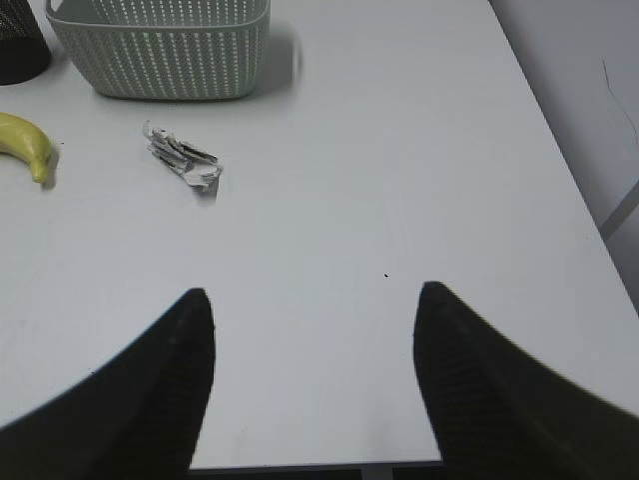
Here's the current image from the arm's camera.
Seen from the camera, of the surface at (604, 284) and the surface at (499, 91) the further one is the surface at (499, 91).
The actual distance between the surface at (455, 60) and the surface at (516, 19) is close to 11cm.
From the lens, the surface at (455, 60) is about 55cm away.
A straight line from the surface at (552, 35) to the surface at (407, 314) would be 35cm long.
